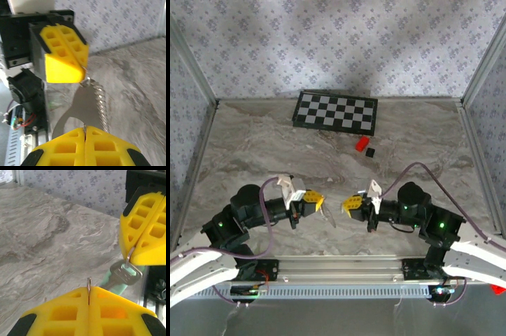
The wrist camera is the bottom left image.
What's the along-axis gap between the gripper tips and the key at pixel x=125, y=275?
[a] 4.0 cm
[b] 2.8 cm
a
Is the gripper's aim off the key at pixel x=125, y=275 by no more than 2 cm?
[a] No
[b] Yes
a
